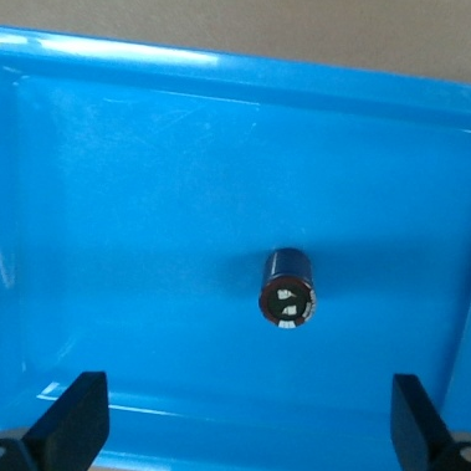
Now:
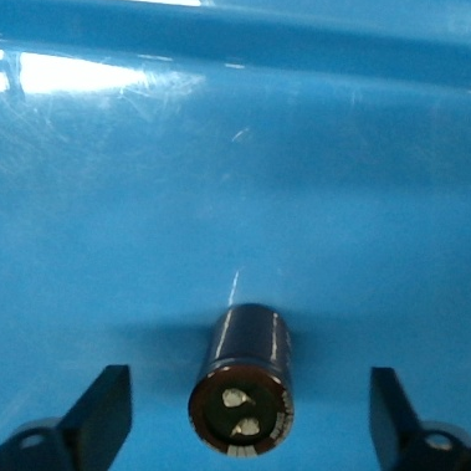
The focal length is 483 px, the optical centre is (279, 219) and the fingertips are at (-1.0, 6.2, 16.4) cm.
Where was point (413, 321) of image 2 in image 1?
[387, 253]
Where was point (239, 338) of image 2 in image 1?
[284, 264]
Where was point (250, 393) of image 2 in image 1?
[292, 291]
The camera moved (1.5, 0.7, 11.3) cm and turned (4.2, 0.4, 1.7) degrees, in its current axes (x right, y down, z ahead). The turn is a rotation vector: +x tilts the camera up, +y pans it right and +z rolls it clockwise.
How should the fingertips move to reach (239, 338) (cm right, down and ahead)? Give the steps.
Same point in image 1: (284, 264)
Lens distortion: small
Without the rotation = (284, 264) rotated by (-4.2, -0.4, -1.7) degrees = (283, 300)
Shift in x = 283 - 239 = 44 px
Pixels from centre = 283 - 279 = 4 px
Depth = (focal length * move right - pixels from centre * move ahead) / shift = (483 * 1.5 - 4 * 11.3) / 44 = (724.5 - 45.2) / 44 = 679.3 / 44 = 15.4 cm
Right of the camera = (x - centre x) * depth / focal length = (239 - 279) * 15.4 / 483 = -1.3 cm
Down from the camera = (y - centre y) * depth / focal length = (338 - 219) * 15.4 / 483 = 3.8 cm
From the fingertips = (right, down, depth) - fingertips = (-1.3, 3.8, 15.4) - (-1.0, 6.2, 16.4) = (-0.3, -2.4, -1.0) cm
Would the fingertips close on that exact spot? no
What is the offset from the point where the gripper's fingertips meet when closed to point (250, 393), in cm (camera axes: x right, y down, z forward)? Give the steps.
Same point in image 1: (292, 291)
Lens distortion: small
Without the rotation = (292, 291) rotated by (-4.2, -0.4, -1.7) degrees = (291, 327)
Shift in y = 327 - 393 = -66 px
Pixels from centre = 327 - 219 = 108 px
Depth = (focal length * move down - pixels from centre * move ahead) / shift = (483 * 0.7 - 108 * 11.3) / (-66) = (338.1 - 1220.4) / (-66) = -882.3 / (-66) = 13.4 cm
Right of the camera = (x - centre x) * depth / focal length = (250 - 279) * 13.4 / 483 = -0.8 cm
Down from the camera = (y - centre y) * depth / focal length = (393 - 219) * 13.4 / 483 = 4.8 cm
From the fingertips = (right, down, depth) - fingertips = (-0.8, 4.8, 13.4) - (-1.0, 6.2, 16.4) = (0.2, -1.4, -3.0) cm
Would the fingertips close on that exact spot? maybe
